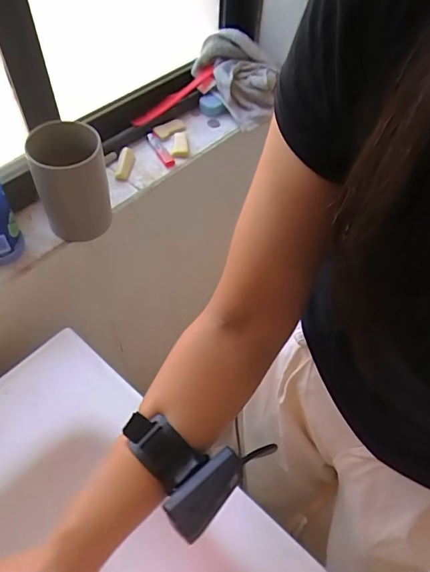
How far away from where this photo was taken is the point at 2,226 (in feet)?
1.922

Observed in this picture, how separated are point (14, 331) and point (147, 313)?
1.105 ft

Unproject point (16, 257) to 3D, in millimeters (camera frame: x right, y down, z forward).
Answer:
(-291, -42, 631)

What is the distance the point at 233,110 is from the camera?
0.883 meters

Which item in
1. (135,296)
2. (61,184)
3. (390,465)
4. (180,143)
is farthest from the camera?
(135,296)

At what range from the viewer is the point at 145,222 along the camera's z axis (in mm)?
828

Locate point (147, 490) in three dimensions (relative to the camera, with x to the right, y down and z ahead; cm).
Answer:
(-5.5, 16.5, 34.8)

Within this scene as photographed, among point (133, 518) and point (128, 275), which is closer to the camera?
point (133, 518)

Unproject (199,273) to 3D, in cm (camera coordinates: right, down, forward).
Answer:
(-3.9, -3.2, 107.3)

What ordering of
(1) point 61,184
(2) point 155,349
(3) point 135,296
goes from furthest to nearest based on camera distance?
1. (2) point 155,349
2. (3) point 135,296
3. (1) point 61,184

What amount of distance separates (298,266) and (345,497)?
1.084ft

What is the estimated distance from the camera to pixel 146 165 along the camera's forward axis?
2.568ft

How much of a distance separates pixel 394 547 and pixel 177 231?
67.6 cm

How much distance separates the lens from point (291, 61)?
263 millimetres

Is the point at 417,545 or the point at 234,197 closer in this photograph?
the point at 417,545

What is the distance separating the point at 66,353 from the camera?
634 millimetres

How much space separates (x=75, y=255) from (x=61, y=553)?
53.2cm

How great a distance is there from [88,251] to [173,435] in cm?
50.4

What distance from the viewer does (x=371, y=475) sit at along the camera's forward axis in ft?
1.431

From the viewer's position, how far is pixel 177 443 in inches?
13.59

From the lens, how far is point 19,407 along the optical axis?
0.582 meters

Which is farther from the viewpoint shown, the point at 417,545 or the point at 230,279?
the point at 417,545

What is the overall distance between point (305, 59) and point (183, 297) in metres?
0.851
